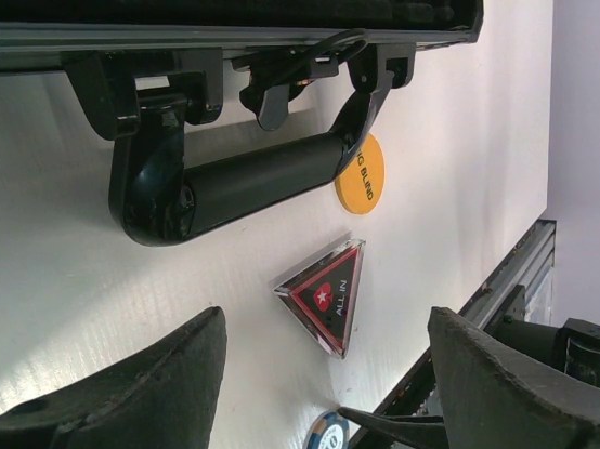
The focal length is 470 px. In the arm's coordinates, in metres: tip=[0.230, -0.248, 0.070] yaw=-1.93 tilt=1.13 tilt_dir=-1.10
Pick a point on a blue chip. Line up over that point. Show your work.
Blue chip: pixel (328, 433)
Where the gripper would land: (196, 292)
Gap right in the picture ≈ 0.088 m
Gap up in the picture ≈ -0.101 m
Picture right, in the arm's axes = (cos(yaw), sin(yaw)) = (cos(-1.93), sin(-1.93)) = (-0.352, -0.936)
Picture up, in the arm's axes = (-sin(yaw), cos(yaw)) = (0.936, -0.352)
Move = gap right × picture right + gap up × picture up = 0.088 × (-0.352, -0.936) + (-0.101) × (0.936, -0.352) = (-0.126, -0.047) m
Goal = tip + move = (0.230, -0.248) + (-0.126, -0.047) = (0.104, -0.295) m
Length of the move = √((-0.126)² + (-0.047)²) = 0.134 m
Lined up before moving (within 0.02 m)? 0.134 ≥ 0.02, so no
